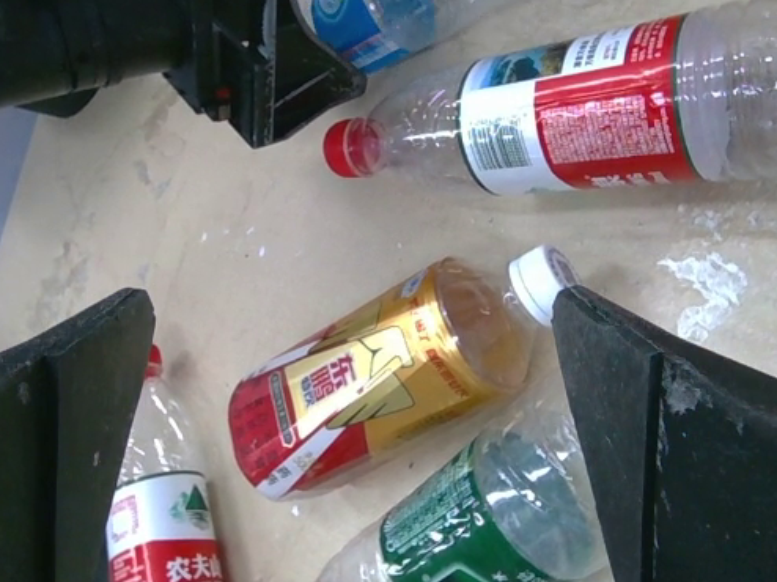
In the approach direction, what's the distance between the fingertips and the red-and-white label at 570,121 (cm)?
about 10.9 cm
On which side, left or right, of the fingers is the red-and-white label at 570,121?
right
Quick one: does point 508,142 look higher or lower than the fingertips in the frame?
higher
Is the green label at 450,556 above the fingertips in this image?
no
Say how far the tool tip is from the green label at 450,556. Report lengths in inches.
about 5.8 in
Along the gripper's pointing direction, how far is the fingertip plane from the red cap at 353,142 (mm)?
about 177 mm
